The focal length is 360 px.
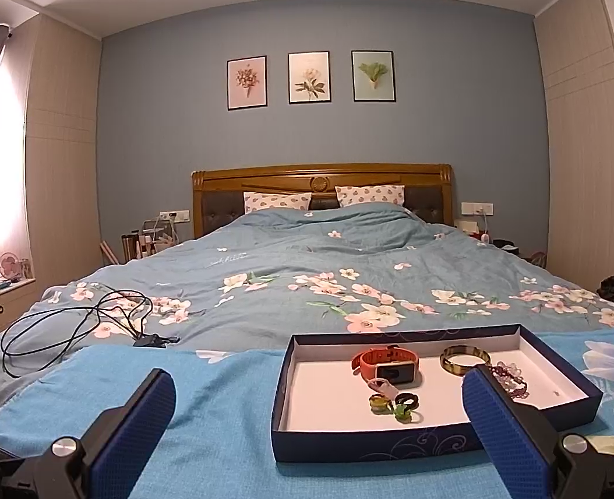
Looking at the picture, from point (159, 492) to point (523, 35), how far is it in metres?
3.26

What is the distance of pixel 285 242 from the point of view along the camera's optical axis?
1.56 m

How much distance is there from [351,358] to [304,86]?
7.648 ft

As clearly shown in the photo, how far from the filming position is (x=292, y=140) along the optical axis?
7.965ft

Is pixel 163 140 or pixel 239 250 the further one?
pixel 163 140

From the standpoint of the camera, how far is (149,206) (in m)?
2.60

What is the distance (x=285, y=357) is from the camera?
0.37 meters

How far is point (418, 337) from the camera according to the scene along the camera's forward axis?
411 millimetres

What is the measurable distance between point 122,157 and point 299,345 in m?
2.75

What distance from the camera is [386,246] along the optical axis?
5.602 ft

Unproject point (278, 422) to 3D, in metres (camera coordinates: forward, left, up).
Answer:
(0.265, 0.024, -0.139)

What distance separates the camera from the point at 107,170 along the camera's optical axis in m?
2.59

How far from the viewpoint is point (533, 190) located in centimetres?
231.3

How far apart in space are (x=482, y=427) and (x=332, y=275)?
91.8cm

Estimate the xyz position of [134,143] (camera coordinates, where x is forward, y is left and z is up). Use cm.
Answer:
(253.5, 137.2, 85.2)

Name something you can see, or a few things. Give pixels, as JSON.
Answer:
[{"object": "black cable", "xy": [81, 323]}]

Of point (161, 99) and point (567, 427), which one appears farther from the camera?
point (161, 99)
